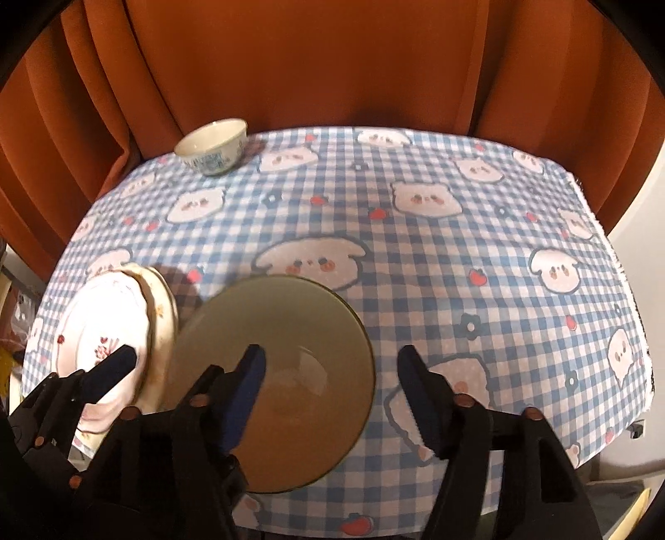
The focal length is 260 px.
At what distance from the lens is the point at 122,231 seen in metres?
0.322

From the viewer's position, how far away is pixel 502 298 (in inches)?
9.34

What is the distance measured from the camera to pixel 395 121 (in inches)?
16.24

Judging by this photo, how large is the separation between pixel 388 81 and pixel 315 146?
0.613ft

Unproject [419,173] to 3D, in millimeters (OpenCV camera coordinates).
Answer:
(137, -172, 352)

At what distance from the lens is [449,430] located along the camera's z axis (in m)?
0.062

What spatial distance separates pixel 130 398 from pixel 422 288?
0.290 meters

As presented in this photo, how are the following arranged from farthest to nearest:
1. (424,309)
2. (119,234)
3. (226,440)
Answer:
(119,234) → (424,309) → (226,440)

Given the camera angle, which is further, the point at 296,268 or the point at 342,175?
the point at 342,175

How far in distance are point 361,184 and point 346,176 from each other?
2.9 cm

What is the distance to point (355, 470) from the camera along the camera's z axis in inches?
6.44

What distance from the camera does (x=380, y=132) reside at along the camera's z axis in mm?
416

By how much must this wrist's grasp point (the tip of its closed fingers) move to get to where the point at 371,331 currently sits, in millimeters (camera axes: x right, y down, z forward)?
(36, 6, 98)

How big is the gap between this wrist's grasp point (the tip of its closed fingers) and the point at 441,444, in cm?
7.7

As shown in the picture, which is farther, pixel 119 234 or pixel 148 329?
pixel 119 234

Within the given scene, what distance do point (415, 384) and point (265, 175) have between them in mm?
367

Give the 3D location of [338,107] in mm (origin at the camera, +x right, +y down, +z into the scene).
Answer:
(14, -333, 397)

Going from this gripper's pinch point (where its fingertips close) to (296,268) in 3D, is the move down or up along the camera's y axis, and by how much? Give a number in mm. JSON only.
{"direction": "up", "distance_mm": 54}

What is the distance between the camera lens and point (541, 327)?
21.5cm

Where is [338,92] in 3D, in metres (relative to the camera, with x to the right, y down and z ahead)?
(0.013, -0.349, 0.367)

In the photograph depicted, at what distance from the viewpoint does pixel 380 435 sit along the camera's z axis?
178 millimetres

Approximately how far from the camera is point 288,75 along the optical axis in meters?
0.334

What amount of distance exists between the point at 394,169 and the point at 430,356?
0.284 metres

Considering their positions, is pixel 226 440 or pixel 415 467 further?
pixel 415 467

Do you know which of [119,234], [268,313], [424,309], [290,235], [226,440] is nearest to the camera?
[226,440]

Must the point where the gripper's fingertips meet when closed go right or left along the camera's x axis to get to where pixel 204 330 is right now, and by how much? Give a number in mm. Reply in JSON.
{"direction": "left", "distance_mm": 79}

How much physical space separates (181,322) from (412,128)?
1.663 ft
